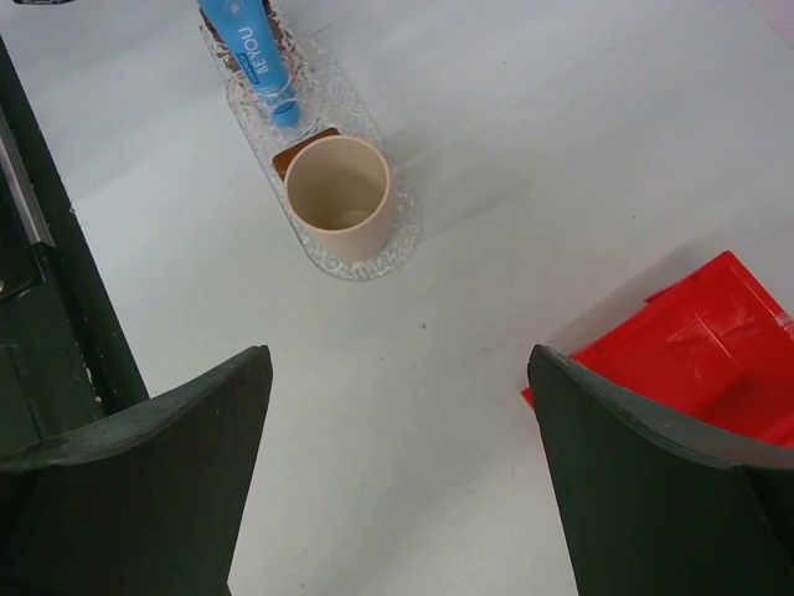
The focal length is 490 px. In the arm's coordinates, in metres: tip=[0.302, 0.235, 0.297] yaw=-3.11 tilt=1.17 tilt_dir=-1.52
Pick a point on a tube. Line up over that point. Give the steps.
Tube: at (241, 24)
Going straight down, the gripper lands at: (417, 411)
Offset right in the image: about -0.122 m
Offset up in the image: about 0.267 m
Image right, in the arm's axes = (cos(yaw), sin(yaw)) = (cos(-3.11), sin(-3.11)) = (-1.000, -0.032)
Image up, in the arm's axes = (-sin(yaw), cos(yaw)) = (0.032, -1.000)
Move = offset right * image right + offset up * image up = -0.122 * (-1.000, -0.032) + 0.267 * (0.032, -1.000) = (0.131, -0.263) m
New position = tip + move = (0.302, 0.235) + (0.131, -0.263) = (0.433, -0.028) m
Distance to move = sqrt(0.131^2 + (-0.263)^2) = 0.294 m
Lined up to begin with (within 0.02 m)? 0.294 >= 0.02, so no
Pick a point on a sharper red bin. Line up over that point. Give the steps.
Sharper red bin: at (707, 350)
Going straight down, the gripper lands at: (417, 411)
Offset right in the image: about 0.249 m
Offset up in the image: about 0.046 m
Image right, in the arm's axes = (cos(yaw), sin(yaw)) = (cos(-3.11), sin(-3.11)) = (-1.000, -0.032)
Image up, in the arm's axes = (-sin(yaw), cos(yaw)) = (0.032, -1.000)
Move = offset right * image right + offset up * image up = 0.249 * (-1.000, -0.032) + 0.046 * (0.032, -1.000) = (-0.248, -0.054) m
New position = tip + move = (0.302, 0.235) + (-0.248, -0.054) = (0.054, 0.181) m
Distance to move = sqrt((-0.248)^2 + (-0.054)^2) = 0.254 m
Lined up to begin with (within 0.02 m)? 0.254 >= 0.02, so no
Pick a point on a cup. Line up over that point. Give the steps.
Cup: at (338, 180)
Going straight down, the gripper lands at: (417, 411)
Offset right in the image: about -0.062 m
Offset up in the image: about 0.184 m
Image right, in the arm's axes = (cos(yaw), sin(yaw)) = (cos(-3.11), sin(-3.11)) = (-1.000, -0.032)
Image up, in the arm's axes = (-sin(yaw), cos(yaw)) = (0.032, -1.000)
Move = offset right * image right + offset up * image up = -0.062 * (-1.000, -0.032) + 0.184 * (0.032, -1.000) = (0.068, -0.182) m
New position = tip + move = (0.302, 0.235) + (0.068, -0.182) = (0.370, 0.053) m
Distance to move = sqrt(0.068^2 + (-0.182)^2) = 0.194 m
Lined up to begin with (within 0.02 m)? 0.194 >= 0.02, so no
